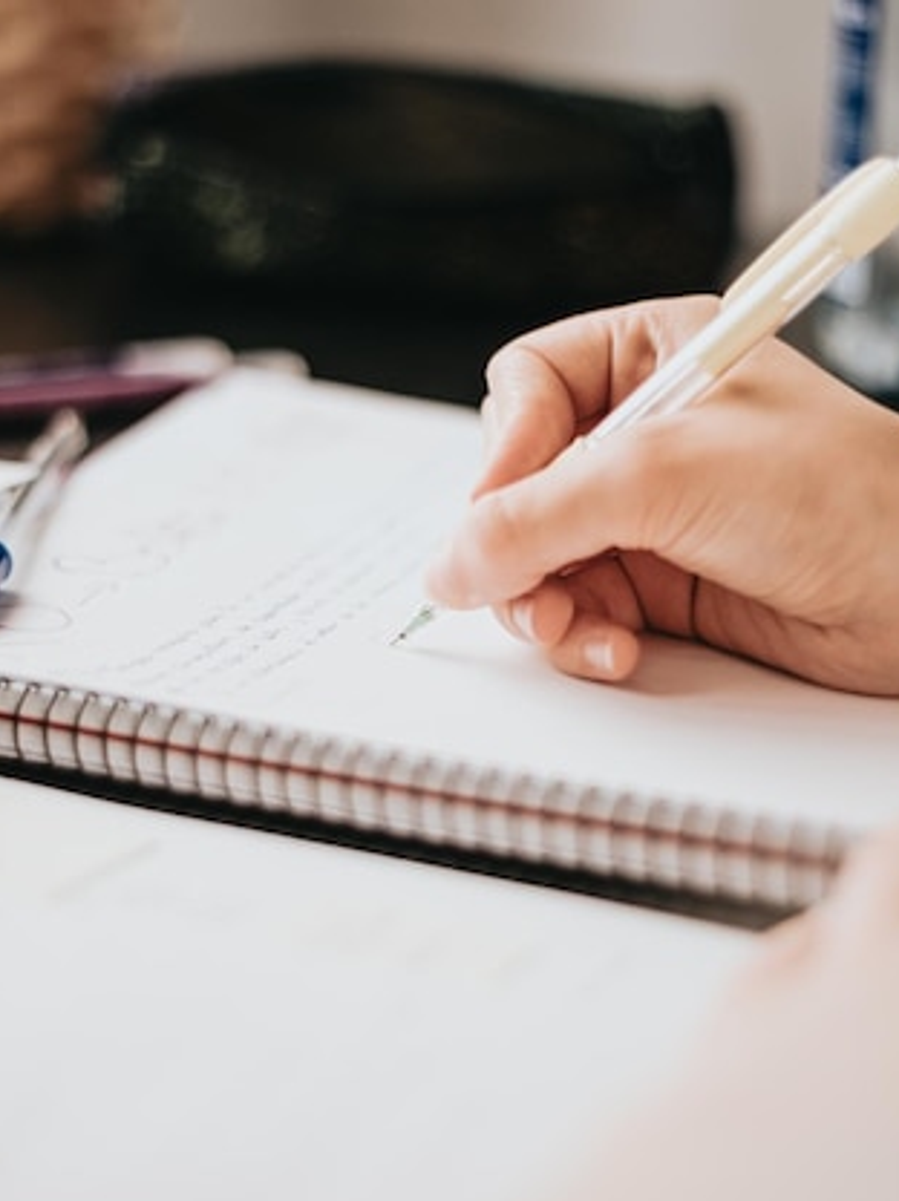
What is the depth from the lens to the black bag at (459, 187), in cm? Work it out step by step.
Edges: (102, 151), (737, 218)
Physical span across the view ≈ 32.5 cm
Span in the image = √((737 - 102)² + (218 - 151)²) = 639 px
Focal length ≈ 1860 px
Distance = focal length × physical span / span in the image = 1860 × 32.5 / 639 = 94.6 cm
